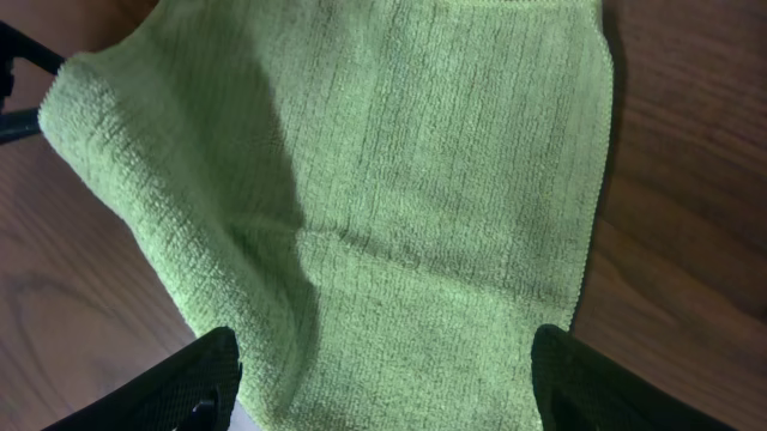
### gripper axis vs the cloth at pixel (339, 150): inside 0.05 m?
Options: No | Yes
Yes

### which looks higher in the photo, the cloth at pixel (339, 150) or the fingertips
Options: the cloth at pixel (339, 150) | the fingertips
the cloth at pixel (339, 150)

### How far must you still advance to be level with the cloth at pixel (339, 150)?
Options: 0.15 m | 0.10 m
0.15 m

